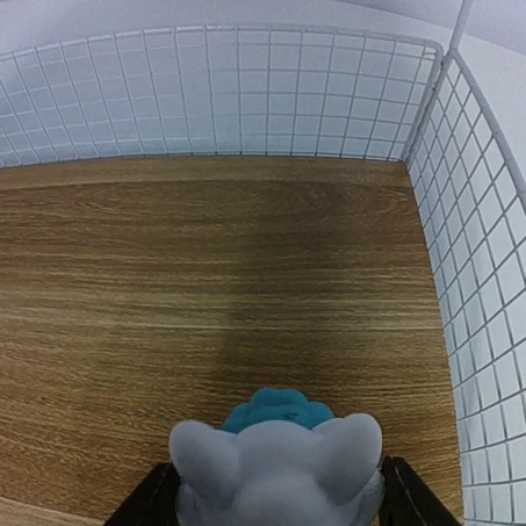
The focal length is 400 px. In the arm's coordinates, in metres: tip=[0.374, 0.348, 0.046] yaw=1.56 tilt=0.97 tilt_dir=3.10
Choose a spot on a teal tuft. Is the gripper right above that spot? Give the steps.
Teal tuft: at (275, 408)
Going straight down, the gripper lands at: (278, 482)
Gap right in the picture ≈ 0.000 m
Gap up in the picture ≈ 0.019 m
Picture right, in the arm's axes = (cos(yaw), sin(yaw)) = (cos(1.56), sin(1.56)) = (0.011, 1.000)
Picture up, in the arm's axes = (-sin(yaw), cos(yaw)) = (-1.000, 0.011)
Move = gap right × picture right + gap up × picture up = 0.000 × (0.011, 1.000) + 0.019 × (-1.000, 0.011) = (-0.019, 0.000) m
Target = tip + move = (0.374, 0.348) + (-0.019, 0.000) = (0.355, 0.348) m
Distance to move = √((-0.019)² + 0.000²) = 0.019 m
Lined up (within 0.02 m)? 0.019 < 0.02, so yes
